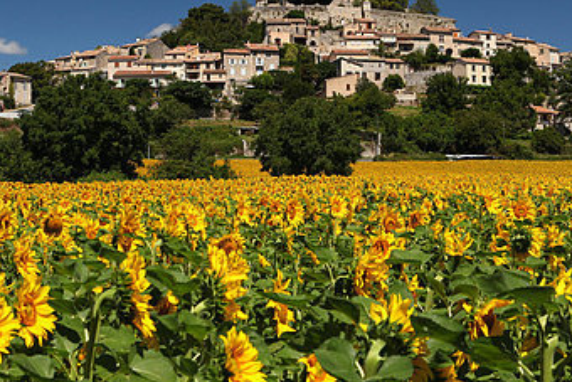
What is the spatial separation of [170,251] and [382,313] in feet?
5.82

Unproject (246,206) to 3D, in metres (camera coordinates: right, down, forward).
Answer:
(-0.41, 0.15, 6.36)

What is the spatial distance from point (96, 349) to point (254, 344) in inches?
22.0

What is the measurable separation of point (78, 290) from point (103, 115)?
34.2m

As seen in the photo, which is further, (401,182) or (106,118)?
(106,118)

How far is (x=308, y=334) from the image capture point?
84.1 inches

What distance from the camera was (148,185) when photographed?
20441 millimetres

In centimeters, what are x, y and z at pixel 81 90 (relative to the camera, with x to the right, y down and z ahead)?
(-1217, -601, 3601)

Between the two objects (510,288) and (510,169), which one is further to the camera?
(510,169)

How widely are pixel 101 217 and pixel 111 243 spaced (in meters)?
2.30

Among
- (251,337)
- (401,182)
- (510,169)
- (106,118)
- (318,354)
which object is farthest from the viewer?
(510,169)

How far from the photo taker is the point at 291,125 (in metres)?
37.6

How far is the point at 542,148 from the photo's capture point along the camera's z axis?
79.6m

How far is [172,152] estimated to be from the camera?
33.9m

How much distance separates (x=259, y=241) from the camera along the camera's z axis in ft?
18.7

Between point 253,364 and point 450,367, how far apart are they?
0.61 m

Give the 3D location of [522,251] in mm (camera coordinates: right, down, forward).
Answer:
(1358, 344, 3593)

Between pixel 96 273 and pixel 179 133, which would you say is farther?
pixel 179 133

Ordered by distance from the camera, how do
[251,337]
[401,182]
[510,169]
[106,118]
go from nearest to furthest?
[251,337], [401,182], [106,118], [510,169]

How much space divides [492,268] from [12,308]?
184cm

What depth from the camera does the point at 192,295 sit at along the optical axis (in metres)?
2.73

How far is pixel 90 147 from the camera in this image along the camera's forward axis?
35225 mm

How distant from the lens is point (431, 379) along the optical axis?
6.56ft
